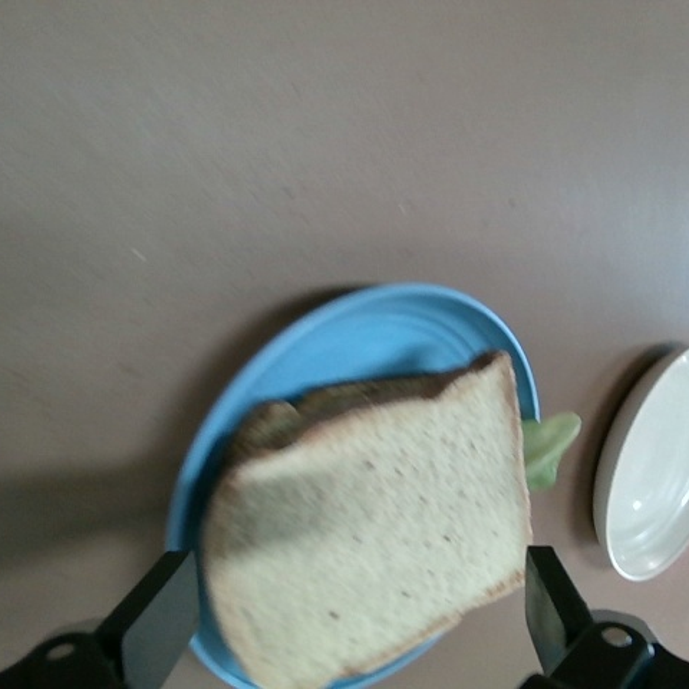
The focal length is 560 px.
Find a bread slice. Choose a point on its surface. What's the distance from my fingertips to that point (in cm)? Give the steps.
Where the fingertips would meet: pixel (364, 561), depth ≈ 16.4 cm
Bread slice: pixel (368, 523), depth ≈ 22.9 cm
Forward = object depth - fingertip depth = 22.9 - 16.4 = 6.5 cm
Right of the fingertips ≈ -0.2 cm
Down from the fingertips ≈ 0.9 cm
Total distance = sqrt(forward^2 + right^2 + down^2) = sqrt(6.5^2 + (-0.2)^2 + 0.9^2) = 6.6 cm
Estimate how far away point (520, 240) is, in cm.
30.9
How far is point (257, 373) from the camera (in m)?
0.21
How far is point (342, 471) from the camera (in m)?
0.22
